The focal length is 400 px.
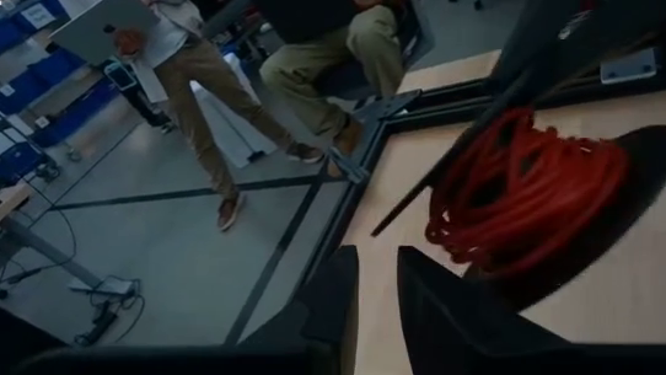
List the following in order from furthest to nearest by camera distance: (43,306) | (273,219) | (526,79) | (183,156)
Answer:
(183,156) → (43,306) → (273,219) → (526,79)

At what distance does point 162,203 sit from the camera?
286.9 cm

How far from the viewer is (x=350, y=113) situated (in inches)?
79.25

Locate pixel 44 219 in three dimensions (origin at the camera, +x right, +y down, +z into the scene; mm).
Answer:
(-2815, 315, 3941)

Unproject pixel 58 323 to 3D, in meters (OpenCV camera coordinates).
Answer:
(-1.592, 0.793, 2.322)

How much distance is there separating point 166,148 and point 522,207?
3.96 metres

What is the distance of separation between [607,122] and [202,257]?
200.3 centimetres

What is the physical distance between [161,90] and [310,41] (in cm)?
73.0

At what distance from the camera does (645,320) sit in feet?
0.91

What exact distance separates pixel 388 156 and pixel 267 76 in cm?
113.8

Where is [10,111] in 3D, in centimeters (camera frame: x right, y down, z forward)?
(-366.8, -86.4, 462.3)

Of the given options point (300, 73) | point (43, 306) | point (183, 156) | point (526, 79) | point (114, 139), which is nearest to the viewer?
point (526, 79)

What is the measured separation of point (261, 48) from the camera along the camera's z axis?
4035mm

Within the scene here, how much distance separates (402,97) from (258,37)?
372.1cm

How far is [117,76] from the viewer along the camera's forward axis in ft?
11.46

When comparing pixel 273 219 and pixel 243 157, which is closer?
pixel 273 219

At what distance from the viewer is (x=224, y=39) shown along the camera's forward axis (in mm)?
3747

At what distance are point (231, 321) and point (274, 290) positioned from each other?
0.708ft

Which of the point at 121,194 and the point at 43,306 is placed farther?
the point at 121,194

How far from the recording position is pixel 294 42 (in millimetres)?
1629

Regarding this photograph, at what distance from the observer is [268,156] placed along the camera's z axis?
8.452ft

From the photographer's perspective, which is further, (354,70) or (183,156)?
(183,156)

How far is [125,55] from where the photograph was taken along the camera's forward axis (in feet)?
5.62
